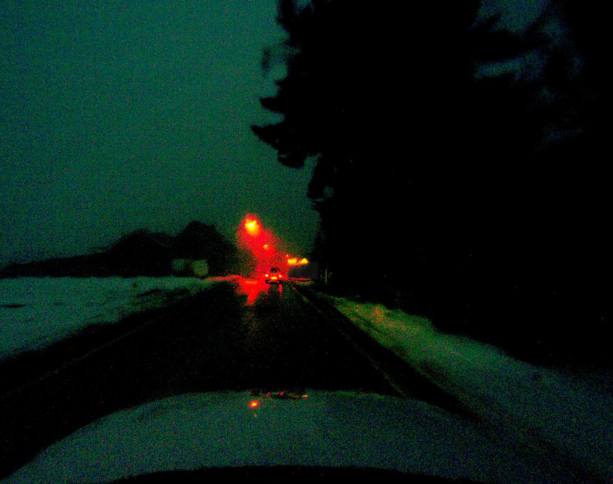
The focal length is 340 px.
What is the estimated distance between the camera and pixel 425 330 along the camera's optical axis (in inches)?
270

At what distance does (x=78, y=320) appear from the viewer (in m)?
8.84

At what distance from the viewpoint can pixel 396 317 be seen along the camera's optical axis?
8200 millimetres

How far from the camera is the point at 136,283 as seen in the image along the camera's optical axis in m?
10.9

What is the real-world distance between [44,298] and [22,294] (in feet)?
11.3

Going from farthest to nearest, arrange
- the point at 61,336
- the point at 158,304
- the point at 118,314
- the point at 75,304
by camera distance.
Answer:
the point at 75,304 > the point at 158,304 > the point at 118,314 > the point at 61,336

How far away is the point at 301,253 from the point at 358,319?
2364 centimetres

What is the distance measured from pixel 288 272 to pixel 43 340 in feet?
86.4

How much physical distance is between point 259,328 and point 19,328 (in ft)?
20.0

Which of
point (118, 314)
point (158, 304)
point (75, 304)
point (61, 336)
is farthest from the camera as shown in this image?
point (75, 304)

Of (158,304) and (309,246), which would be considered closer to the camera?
(158,304)

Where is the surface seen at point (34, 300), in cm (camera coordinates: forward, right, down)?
(1457, -1266, 269)

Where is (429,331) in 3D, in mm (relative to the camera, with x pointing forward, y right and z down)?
(6633, 2321, 1701)

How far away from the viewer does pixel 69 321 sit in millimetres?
8705

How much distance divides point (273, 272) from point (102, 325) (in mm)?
22985

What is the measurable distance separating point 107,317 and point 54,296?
10307mm

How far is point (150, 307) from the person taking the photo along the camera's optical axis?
10.7 metres

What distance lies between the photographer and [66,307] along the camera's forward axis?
436 inches

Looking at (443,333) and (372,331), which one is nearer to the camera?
(443,333)

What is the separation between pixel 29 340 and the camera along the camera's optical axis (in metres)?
6.81

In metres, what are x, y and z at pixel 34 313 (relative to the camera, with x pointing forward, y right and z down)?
(10.02, -8.72, 2.26)

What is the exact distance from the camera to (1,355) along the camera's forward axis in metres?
4.94
